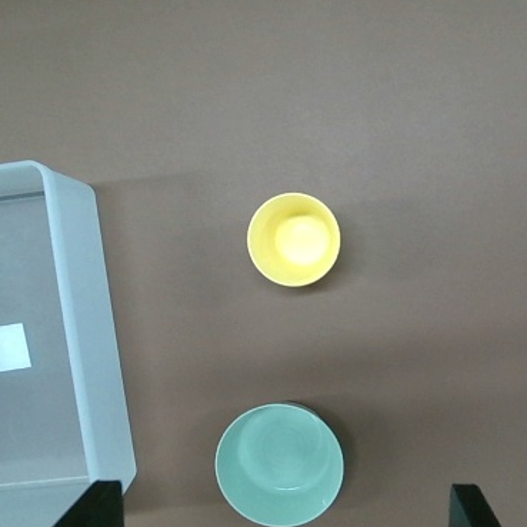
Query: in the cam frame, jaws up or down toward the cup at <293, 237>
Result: Up.
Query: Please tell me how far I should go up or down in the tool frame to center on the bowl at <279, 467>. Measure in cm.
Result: Down 15.8 cm.
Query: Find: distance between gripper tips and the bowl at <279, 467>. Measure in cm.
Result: Approx. 41.5 cm.
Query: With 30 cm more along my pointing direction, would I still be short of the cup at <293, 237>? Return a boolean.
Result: True
